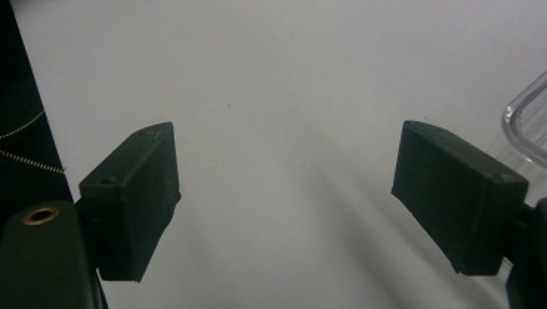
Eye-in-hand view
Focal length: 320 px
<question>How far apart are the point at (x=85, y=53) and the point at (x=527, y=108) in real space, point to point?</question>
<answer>roughly 31cm</answer>
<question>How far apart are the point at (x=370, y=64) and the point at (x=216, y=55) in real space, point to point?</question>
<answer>roughly 10cm</answer>
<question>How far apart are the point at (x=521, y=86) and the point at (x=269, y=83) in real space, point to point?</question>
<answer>roughly 13cm</answer>
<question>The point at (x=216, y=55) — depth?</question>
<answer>roughly 22cm</answer>
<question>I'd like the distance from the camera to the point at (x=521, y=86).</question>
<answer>roughly 16cm</answer>
